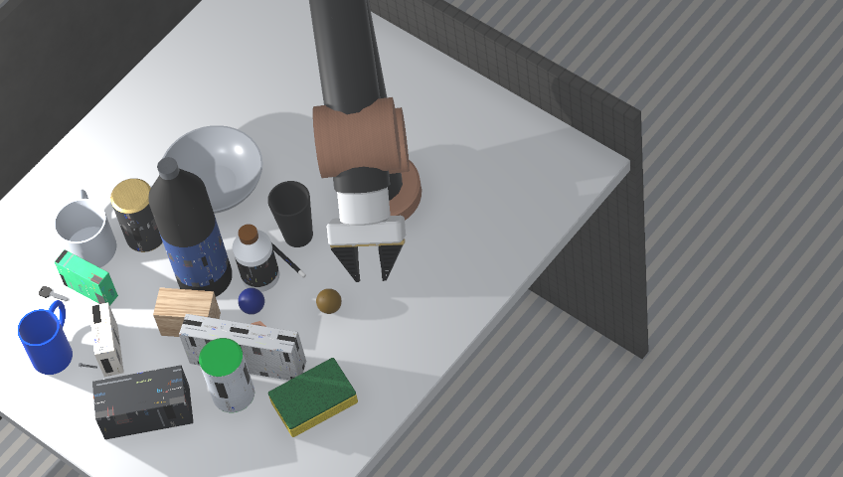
is the box near (85, 278) closer than 4.8 meters to the camera
Reply YES or NO. -> YES
is the surface at (185, 74) closer than 6 meters to the camera
Reply YES or NO. -> YES
is the ball near (328, 301) closer than 2 meters to the camera
Reply YES or NO. -> NO
